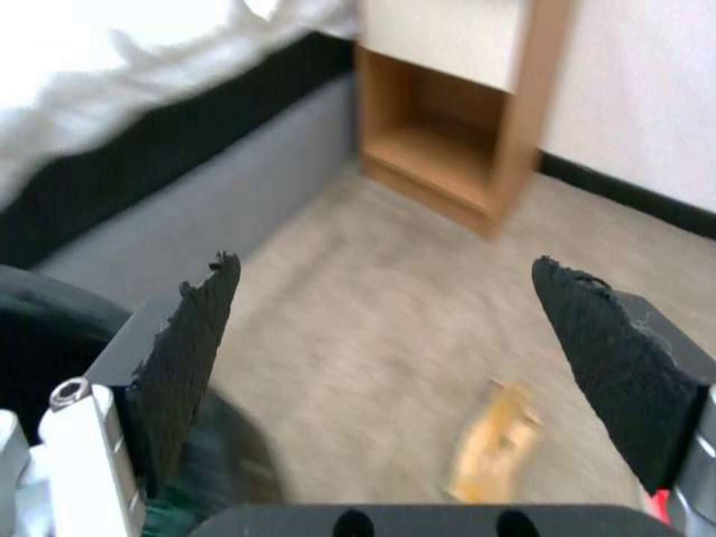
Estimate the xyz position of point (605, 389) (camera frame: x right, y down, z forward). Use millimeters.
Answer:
(63, 23, 92)

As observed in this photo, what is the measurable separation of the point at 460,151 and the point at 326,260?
437 millimetres

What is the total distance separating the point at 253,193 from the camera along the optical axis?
0.87 meters

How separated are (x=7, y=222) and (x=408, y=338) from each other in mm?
658

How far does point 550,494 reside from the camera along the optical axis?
0.53 m

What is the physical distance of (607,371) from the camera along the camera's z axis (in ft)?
0.30

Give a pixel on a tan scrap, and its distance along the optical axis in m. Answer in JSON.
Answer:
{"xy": [495, 444], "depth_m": 0.551}

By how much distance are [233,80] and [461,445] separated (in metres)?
0.70

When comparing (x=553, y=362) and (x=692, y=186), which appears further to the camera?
(x=692, y=186)

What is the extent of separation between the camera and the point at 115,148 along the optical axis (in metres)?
0.63

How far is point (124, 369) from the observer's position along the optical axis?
0.242 feet

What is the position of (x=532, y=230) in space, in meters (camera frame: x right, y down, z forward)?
(0.422, -0.073, 0.887)

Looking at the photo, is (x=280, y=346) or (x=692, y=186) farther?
(x=692, y=186)

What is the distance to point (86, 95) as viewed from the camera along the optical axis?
1.719 feet

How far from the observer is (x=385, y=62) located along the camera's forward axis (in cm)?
103.0

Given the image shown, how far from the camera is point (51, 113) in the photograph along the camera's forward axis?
1.627 feet

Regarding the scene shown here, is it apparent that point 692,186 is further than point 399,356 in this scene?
Yes

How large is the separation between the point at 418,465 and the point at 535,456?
183 mm
